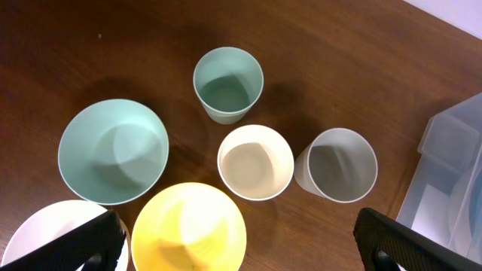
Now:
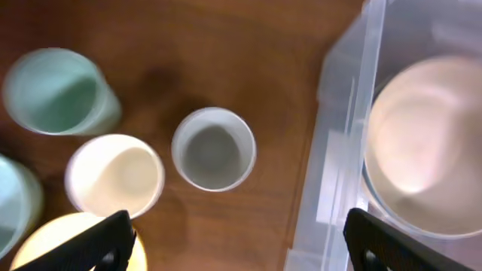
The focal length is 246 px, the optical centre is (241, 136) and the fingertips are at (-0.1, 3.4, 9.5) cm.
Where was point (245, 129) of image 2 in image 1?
[371, 155]
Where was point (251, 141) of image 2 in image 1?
[375, 170]
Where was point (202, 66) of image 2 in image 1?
[321, 94]
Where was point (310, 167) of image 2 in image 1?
[402, 211]
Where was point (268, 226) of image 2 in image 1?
[348, 257]
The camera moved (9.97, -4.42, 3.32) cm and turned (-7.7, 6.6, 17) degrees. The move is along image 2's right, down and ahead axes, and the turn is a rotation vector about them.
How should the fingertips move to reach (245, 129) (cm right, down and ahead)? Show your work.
Match in image 1: (371, 155)
Lens distortion: small
Corrected for the turn = (371, 155) rotated by (7.7, -6.6, -17) degrees = (333, 89)
Shift in x = 333 − 245 = 88 px
Pixels from centre = 333 − 241 = 92 px
Depth = (focal length × move right − pixels from centre × move ahead) ÷ shift = (246 × 9.97 − 92 × 3.32) ÷ 88 = (2452.62 − 305.44) ÷ 88 = 2147.18 ÷ 88 = 24.4 cm
Right of the camera = (x − centre x) × depth ÷ focal length = (245 − 241) × 24.4 ÷ 246 = 0.4 cm
Down from the camera = (y − centre y) × depth ÷ focal length = (129 − 136) × 24.4 ÷ 246 = -0.7 cm
Offset = (right, down, depth) − fingertips = (0.4, -0.7, 24.4) − (-0.1, 3.4, 9.5) = (0.5, -4.1, 14.9) cm
Between the fingers? no
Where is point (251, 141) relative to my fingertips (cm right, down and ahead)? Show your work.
Match in image 1: (375, 170)
Lens distortion: small
Corrected for the turn = (375, 170) rotated by (7.7, -6.6, -17) degrees = (340, 102)
Shift in x = 340 − 251 = 89 px
Pixels from centre = 340 − 241 = 99 px
Depth = (focal length × move right − pixels from centre × move ahead) ÷ shift = (246 × 9.97 − 99 × 3.32) ÷ 89 = (2452.62 − 328.68) ÷ 89 = 2123.94 ÷ 89 = 23.9 cm
Right of the camera = (x − centre x) × depth ÷ focal length = (251 − 241) × 23.9 ÷ 246 = 1.0 cm
Down from the camera = (y − centre y) × depth ÷ focal length = (141 − 136) × 23.9 ÷ 246 = 0.5 cm
Offset = (right, down, depth) − fingertips = (1.0, 0.5, 23.9) − (-0.1, 3.4, 9.5) = (1.1, -2.9, 14.4) cm
Between the fingers? no
